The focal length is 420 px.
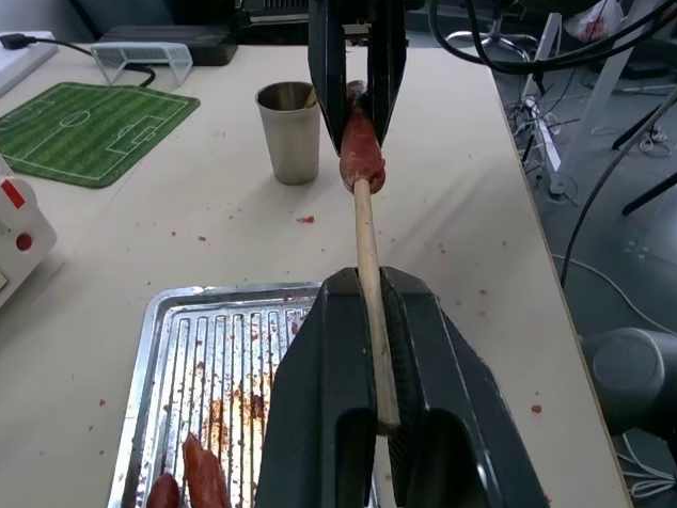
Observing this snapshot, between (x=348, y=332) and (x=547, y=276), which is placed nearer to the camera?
(x=348, y=332)

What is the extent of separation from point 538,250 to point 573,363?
106 millimetres

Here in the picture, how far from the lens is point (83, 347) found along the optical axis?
11.07 inches

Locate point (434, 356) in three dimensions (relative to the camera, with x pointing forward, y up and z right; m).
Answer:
(0.065, -0.016, 0.015)

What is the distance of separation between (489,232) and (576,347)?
0.12 metres

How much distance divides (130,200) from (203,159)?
8.9 centimetres

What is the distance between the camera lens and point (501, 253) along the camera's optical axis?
33.7 centimetres

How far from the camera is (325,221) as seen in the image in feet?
1.22

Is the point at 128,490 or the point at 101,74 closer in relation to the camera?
the point at 128,490

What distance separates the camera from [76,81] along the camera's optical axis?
60.0cm

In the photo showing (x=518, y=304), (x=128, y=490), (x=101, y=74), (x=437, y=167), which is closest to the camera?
(x=128, y=490)

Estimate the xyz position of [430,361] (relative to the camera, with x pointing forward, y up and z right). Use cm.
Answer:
(6.4, -1.6, 1.4)

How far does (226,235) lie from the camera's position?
361mm

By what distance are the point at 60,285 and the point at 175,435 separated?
174mm

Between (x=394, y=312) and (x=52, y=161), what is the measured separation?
19.66 inches

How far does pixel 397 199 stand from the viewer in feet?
1.28

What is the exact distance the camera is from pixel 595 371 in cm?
39.8

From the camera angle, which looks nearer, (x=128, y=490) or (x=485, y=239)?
(x=128, y=490)

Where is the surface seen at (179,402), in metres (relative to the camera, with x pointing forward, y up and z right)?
(0.246, -0.089, -0.094)

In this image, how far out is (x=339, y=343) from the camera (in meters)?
0.07

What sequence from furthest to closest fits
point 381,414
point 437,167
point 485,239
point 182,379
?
1. point 437,167
2. point 485,239
3. point 182,379
4. point 381,414

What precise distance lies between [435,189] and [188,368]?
0.27m

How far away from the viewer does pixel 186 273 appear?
0.33 meters
